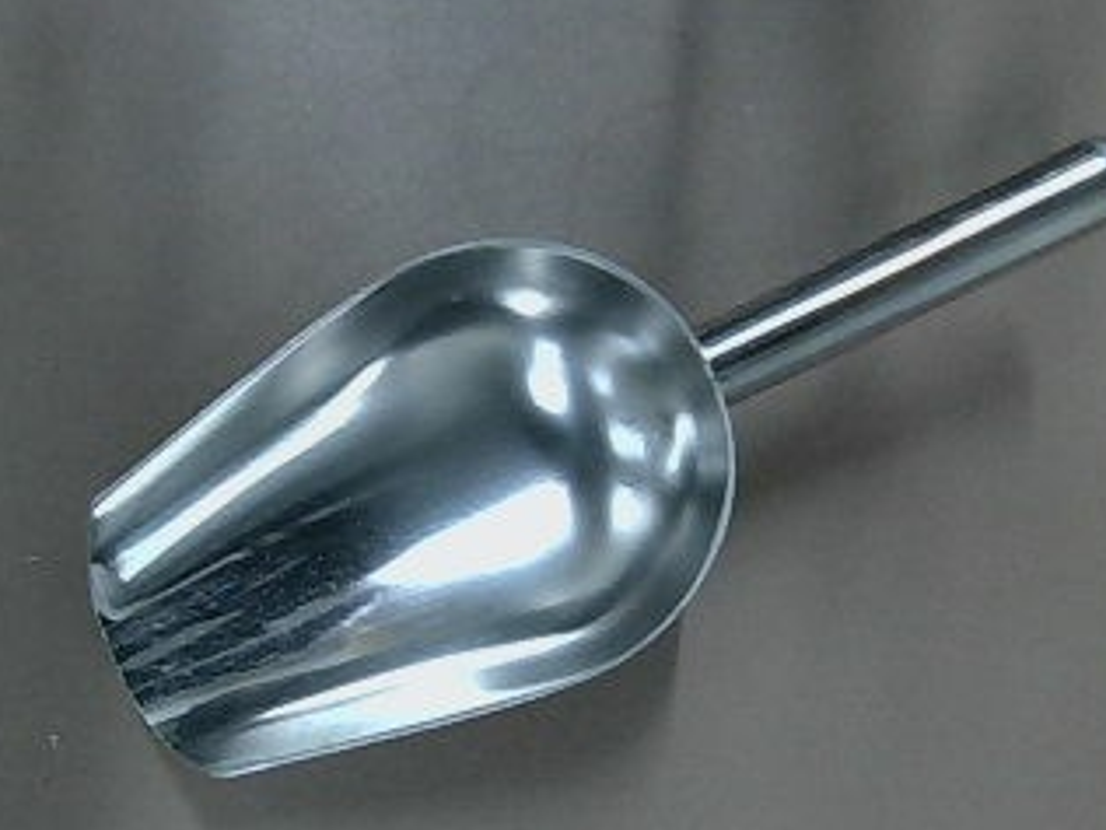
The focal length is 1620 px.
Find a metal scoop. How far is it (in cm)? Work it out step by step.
Pixel: (418, 516)
Endpoints: (565, 247), (685, 606)
Apparent span = sqrt((685 - 565)^2 + (606 - 247)^2) = 379 px
True span ≈ 8.0 cm
Distance = focal length * true span / apparent span = 1620 * 8.0 / 379 = 34.2 cm
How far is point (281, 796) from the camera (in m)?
0.379
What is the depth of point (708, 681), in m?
0.381
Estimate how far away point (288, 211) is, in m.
0.390
